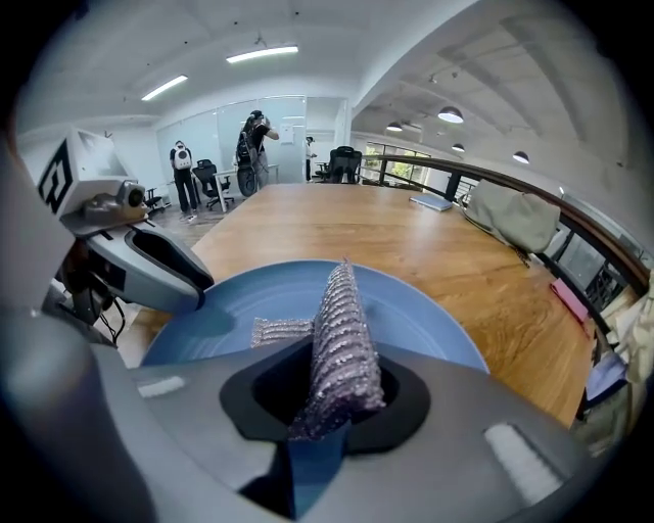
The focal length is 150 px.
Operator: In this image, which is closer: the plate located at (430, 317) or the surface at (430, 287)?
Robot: plate located at (430, 317)
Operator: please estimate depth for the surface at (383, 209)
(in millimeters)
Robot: 427
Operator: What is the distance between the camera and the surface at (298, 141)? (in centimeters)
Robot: 279.6
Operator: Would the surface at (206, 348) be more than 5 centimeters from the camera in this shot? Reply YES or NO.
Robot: YES
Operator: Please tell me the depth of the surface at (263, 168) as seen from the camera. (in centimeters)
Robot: 181.0
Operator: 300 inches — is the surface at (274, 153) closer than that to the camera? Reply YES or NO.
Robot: YES
